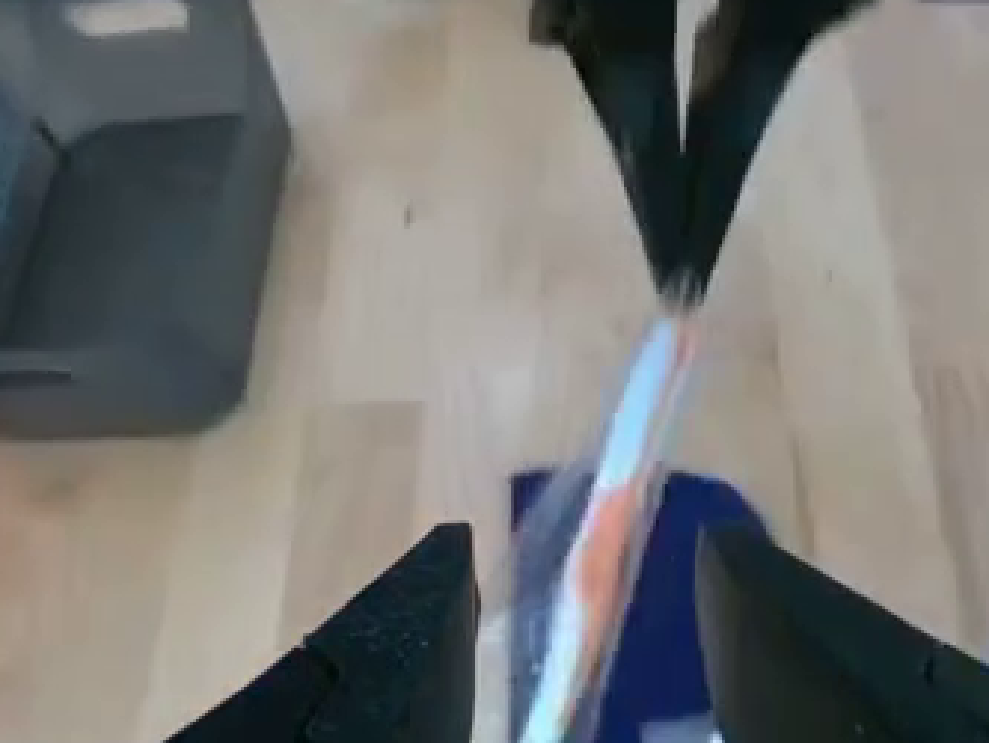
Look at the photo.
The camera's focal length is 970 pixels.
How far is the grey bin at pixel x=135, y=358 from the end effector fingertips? Right now, the grey bin is 259 mm from the gripper tips.
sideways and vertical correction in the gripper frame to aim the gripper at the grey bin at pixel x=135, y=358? In gripper coordinates, pointing the fingers straight at the grey bin at pixel x=135, y=358 calls for a shift of 133 mm to the left and 48 mm down.
